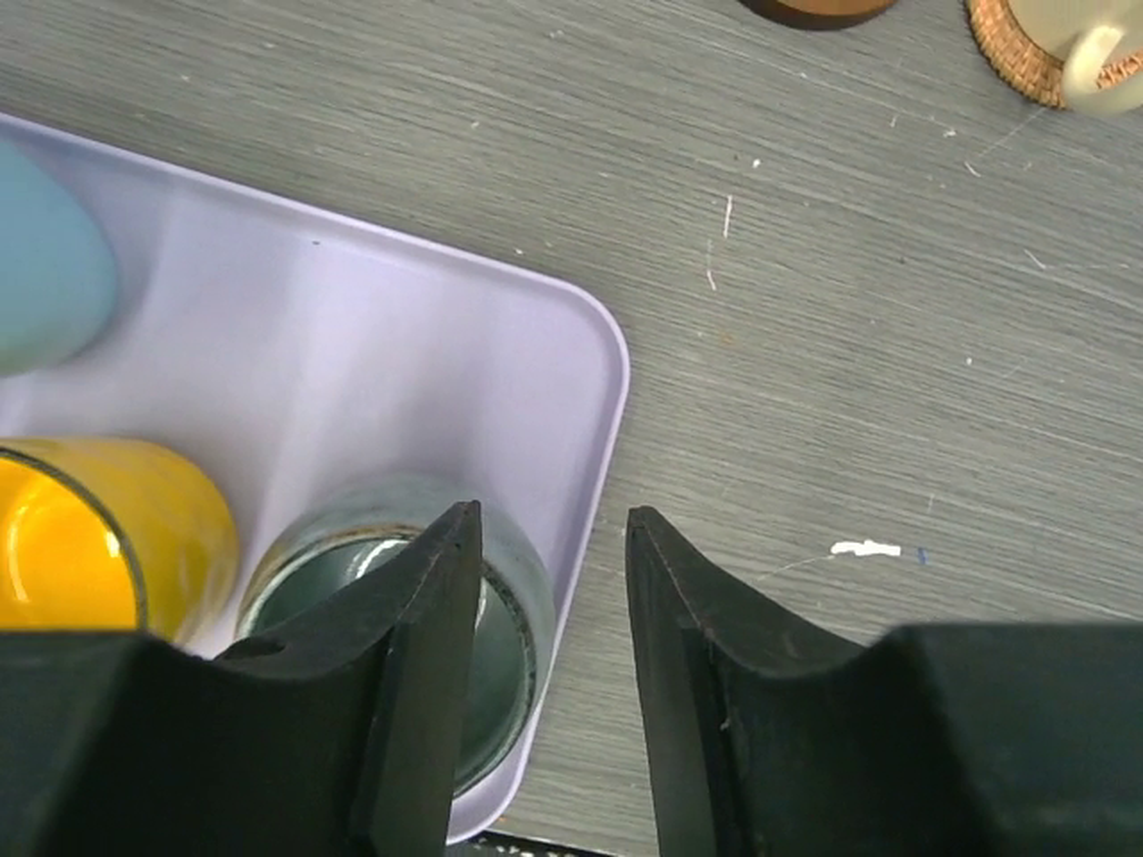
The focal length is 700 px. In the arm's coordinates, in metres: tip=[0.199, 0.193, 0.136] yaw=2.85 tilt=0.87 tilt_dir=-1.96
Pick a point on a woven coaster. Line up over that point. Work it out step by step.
Woven coaster: at (1029, 70)
Spot straight below the gripper: (519, 480)
Offset right in the picture ≈ 0.211 m
Offset up in the picture ≈ 0.169 m
Picture right, in the arm's axes = (cos(yaw), sin(yaw)) = (cos(2.85), sin(2.85)) = (-0.958, 0.287)
Picture up, in the arm's axes = (-sin(yaw), cos(yaw)) = (-0.287, -0.958)
Move = offset right · picture right + offset up · picture up = 0.211 · (-0.958, 0.287) + 0.169 · (-0.287, -0.958) = (-0.251, -0.101) m
Target = tip + move = (0.199, 0.193) + (-0.251, -0.101) = (-0.052, 0.092) m
Length of the move = √((-0.251)² + (-0.101)²) = 0.271 m
Lined up to begin with (within 0.02 m)? 0.271 ≥ 0.02, so no
